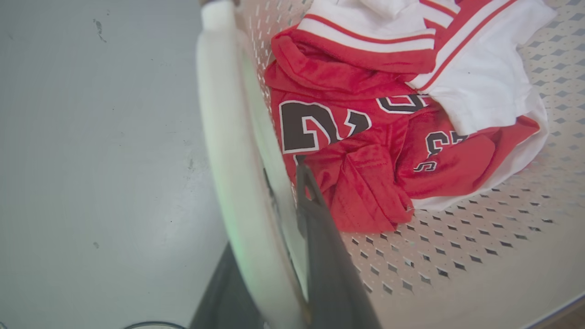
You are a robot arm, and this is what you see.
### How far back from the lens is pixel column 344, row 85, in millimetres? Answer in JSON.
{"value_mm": 203}

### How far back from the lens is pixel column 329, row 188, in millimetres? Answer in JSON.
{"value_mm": 249}

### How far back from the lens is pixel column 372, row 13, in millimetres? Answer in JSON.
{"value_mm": 196}

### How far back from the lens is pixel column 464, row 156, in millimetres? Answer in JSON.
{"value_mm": 227}

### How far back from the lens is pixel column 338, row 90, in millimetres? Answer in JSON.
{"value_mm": 207}

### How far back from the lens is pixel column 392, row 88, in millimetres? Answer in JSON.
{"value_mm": 210}

